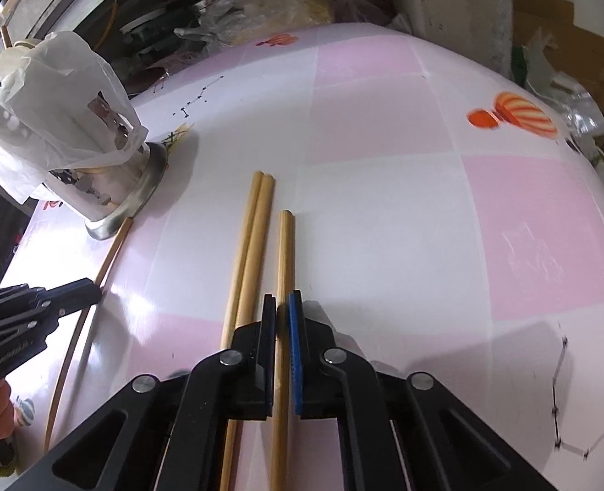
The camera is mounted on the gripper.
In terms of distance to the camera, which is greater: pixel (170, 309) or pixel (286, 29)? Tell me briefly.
Between pixel (170, 309) and pixel (286, 29), the greater distance from the camera belongs to pixel (286, 29).

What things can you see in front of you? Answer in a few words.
Wooden sticks, a plastic-covered container, a checked tablecloth, black grippers

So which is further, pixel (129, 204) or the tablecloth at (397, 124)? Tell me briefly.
Between pixel (129, 204) and the tablecloth at (397, 124), the object deeper in the scene is pixel (129, 204).

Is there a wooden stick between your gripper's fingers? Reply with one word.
Yes

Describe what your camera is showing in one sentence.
A black gripper is positioned around one of several thin wooden sticks lying on a pink and white checked surface, with a plastic-covered container at the upper left and another gripper at the left edge.

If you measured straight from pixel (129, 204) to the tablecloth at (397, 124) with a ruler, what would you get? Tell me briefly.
The distance of pixel (129, 204) from the tablecloth at (397, 124) is about 224 mm.

